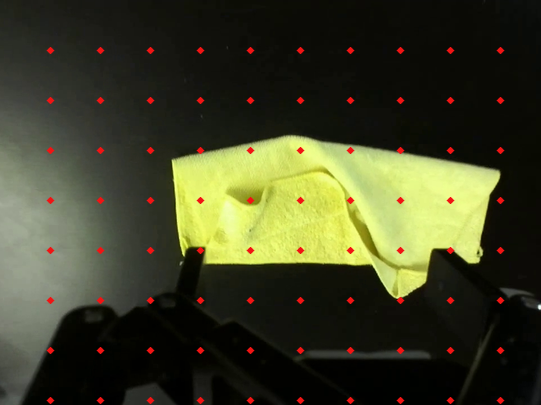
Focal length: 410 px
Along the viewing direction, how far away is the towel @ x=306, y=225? About 48.6 cm.
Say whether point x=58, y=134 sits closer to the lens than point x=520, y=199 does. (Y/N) Y.
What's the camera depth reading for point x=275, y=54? About 42.5 cm.
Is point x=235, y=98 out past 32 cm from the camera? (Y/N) Y.
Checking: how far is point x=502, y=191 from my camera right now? About 50.6 cm.
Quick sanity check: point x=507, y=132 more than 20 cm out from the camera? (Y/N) Y.
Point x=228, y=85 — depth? About 42.9 cm.
